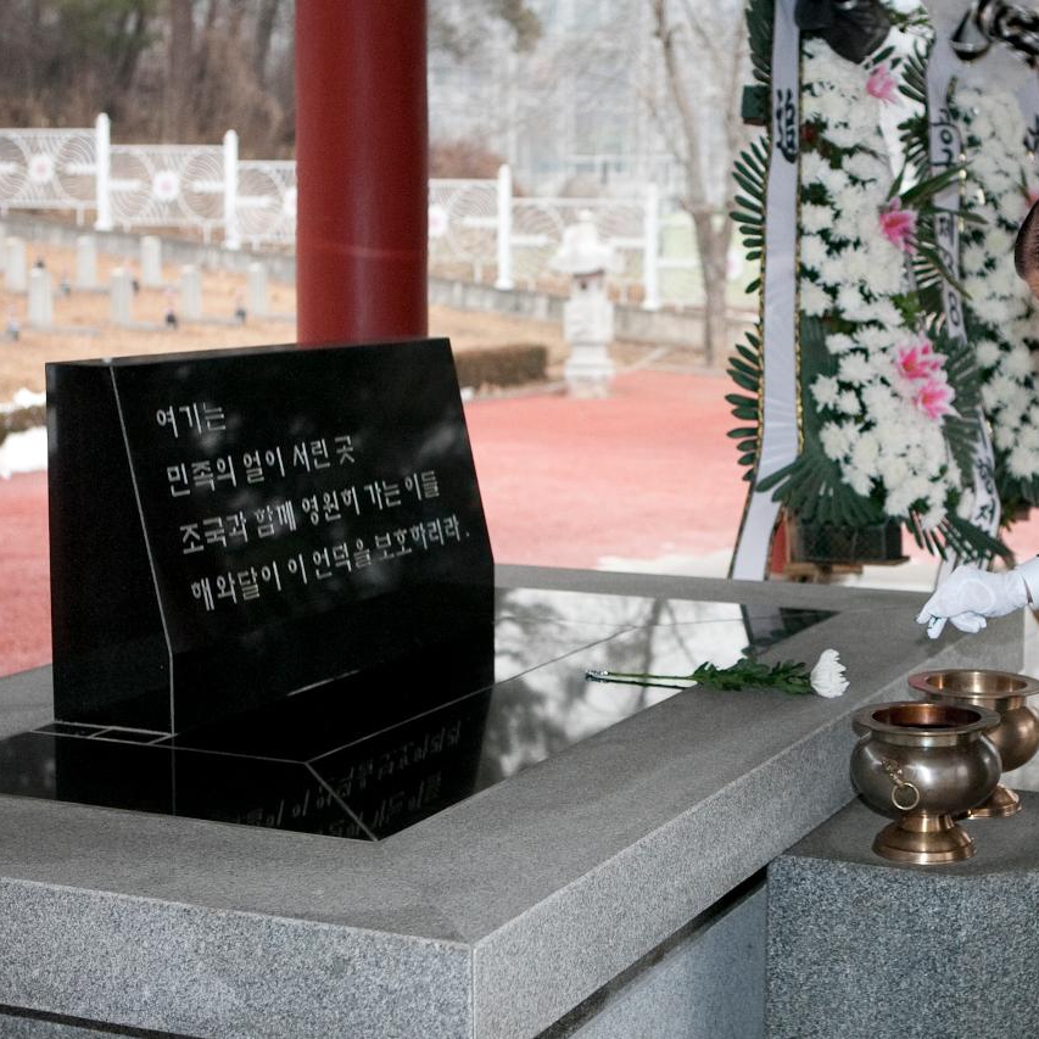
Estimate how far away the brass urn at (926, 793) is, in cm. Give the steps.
Opposite edges: (925, 701), (925, 865)
Real span ≈ 22.5 cm
Apparent span = 865 − 701 = 164 px
Focal length ≈ 1880 px
Depth = focal length × real span ÷ apparent span = 1880 × 22.5 ÷ 164 = 257.9 cm
